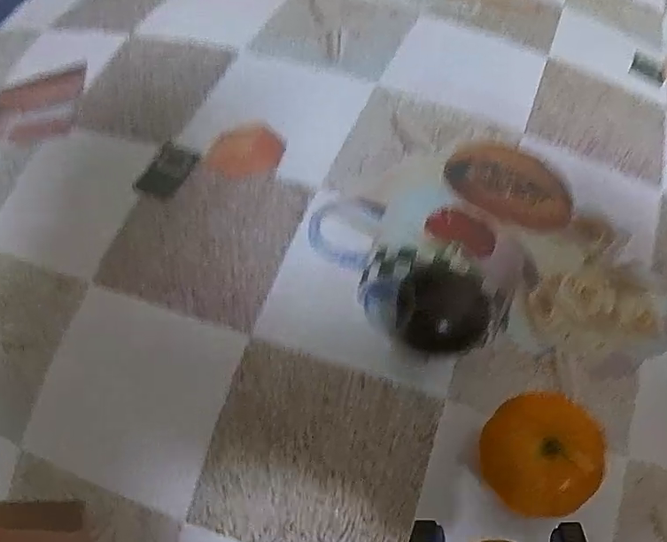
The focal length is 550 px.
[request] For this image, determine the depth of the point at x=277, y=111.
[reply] 222 mm
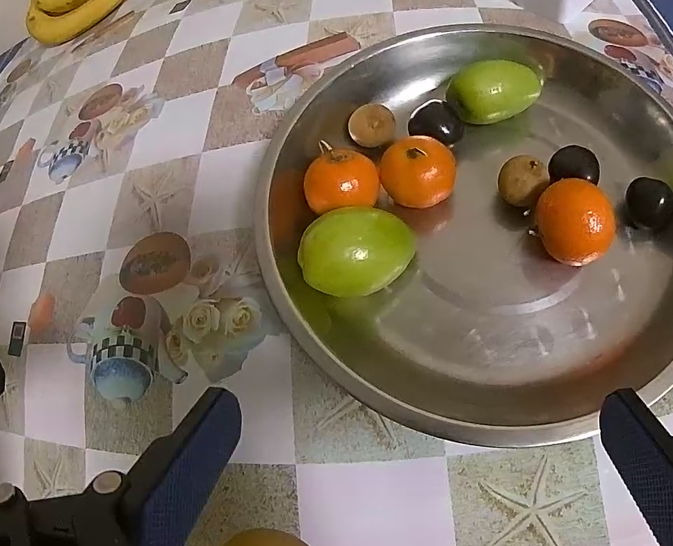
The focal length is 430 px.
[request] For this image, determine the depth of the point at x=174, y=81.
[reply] 300 mm
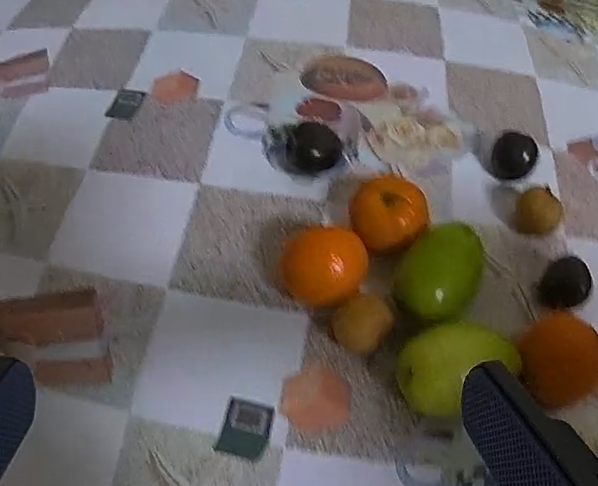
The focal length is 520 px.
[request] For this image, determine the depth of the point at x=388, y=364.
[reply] 219 mm
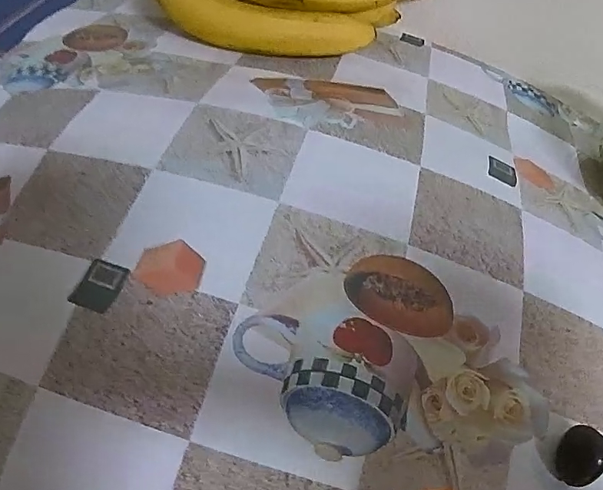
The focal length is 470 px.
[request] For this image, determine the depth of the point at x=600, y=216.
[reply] 288 mm
